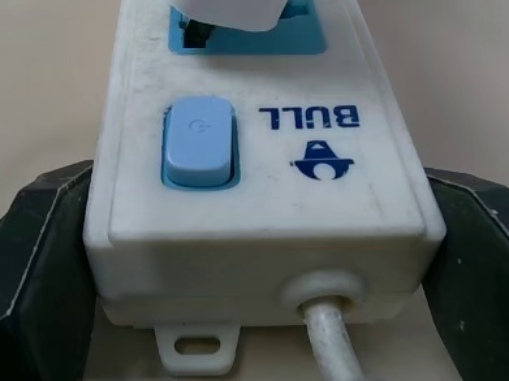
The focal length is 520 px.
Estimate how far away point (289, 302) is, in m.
0.083
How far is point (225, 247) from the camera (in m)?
0.074
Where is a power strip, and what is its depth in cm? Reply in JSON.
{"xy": [261, 189], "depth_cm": 7.8}
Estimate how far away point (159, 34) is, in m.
0.103
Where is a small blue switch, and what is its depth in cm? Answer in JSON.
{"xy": [199, 121], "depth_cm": 8.3}
